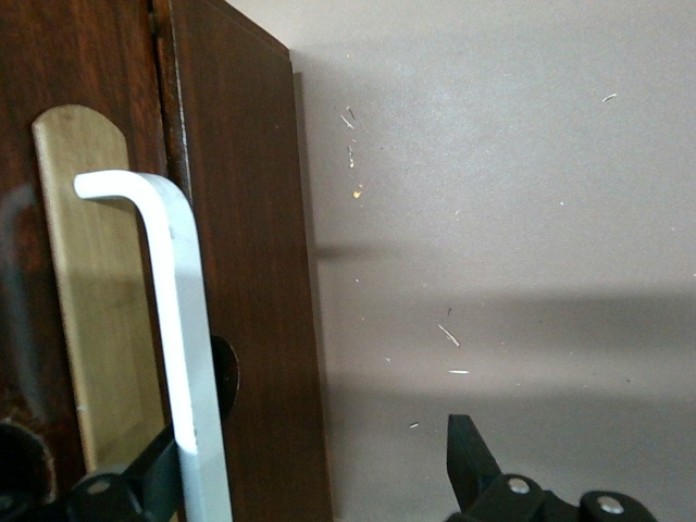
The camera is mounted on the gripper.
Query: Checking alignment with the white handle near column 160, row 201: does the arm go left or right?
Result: left
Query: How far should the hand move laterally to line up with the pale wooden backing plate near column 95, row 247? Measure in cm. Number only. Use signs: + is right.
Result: -6.7
